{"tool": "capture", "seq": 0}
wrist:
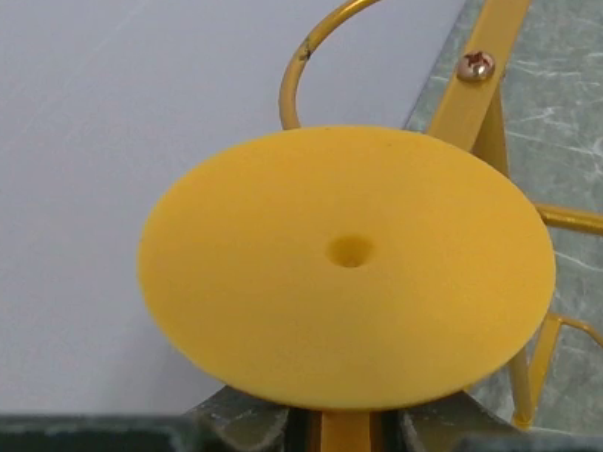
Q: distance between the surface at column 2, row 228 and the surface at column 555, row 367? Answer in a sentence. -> Going straight from the surface at column 2, row 228 to the surface at column 555, row 367 covers 366 millimetres.
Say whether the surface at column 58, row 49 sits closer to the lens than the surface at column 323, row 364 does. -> Nope
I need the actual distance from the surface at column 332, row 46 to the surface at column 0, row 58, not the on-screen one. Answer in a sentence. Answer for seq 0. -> The 3D distance between the surface at column 332, row 46 and the surface at column 0, row 58 comes to 280 millimetres.
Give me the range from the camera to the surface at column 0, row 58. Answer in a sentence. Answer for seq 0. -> The depth at the surface at column 0, row 58 is 252 millimetres.
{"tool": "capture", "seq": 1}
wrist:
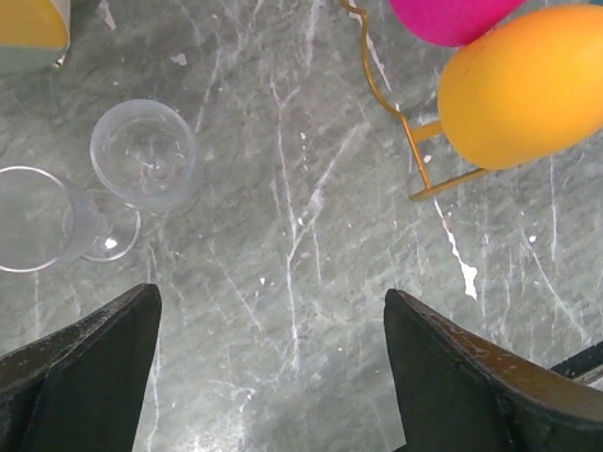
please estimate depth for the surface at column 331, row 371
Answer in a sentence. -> The surface at column 331, row 371 sits 487 millimetres from the camera.
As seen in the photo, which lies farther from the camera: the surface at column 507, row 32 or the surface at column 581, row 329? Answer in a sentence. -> Between the surface at column 507, row 32 and the surface at column 581, row 329, the one lying at greater depth is the surface at column 581, row 329.
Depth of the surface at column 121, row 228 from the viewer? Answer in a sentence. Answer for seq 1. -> The depth of the surface at column 121, row 228 is 450 millimetres.
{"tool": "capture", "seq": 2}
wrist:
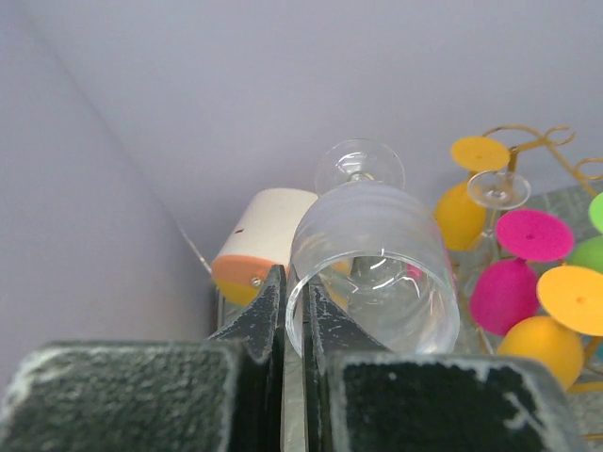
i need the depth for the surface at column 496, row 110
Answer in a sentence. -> Along the camera's viewing axis, the surface at column 496, row 110 is 680 millimetres out.
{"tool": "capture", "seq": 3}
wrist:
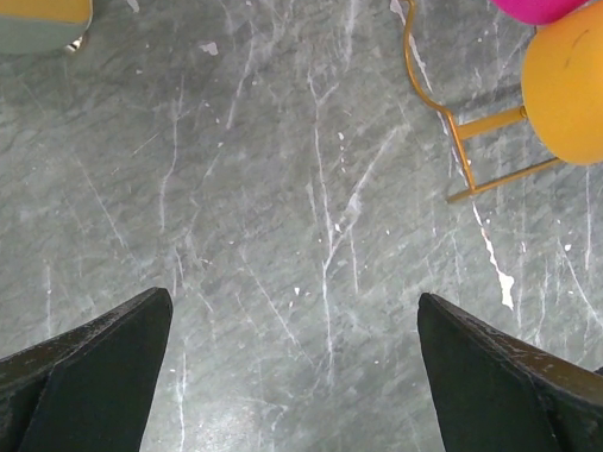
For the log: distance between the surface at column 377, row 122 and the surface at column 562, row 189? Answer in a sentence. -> Between the surface at column 377, row 122 and the surface at column 562, row 189, the distance is 209 millimetres.
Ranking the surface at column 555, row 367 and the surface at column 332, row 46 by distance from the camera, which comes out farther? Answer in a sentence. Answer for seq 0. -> Between the surface at column 555, row 367 and the surface at column 332, row 46, the object deeper in the scene is the surface at column 332, row 46.
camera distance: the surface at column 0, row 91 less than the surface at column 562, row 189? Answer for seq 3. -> Yep
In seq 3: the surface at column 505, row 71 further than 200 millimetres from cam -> Yep
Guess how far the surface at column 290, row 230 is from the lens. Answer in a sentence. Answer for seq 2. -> The range from the camera to the surface at column 290, row 230 is 609 millimetres.
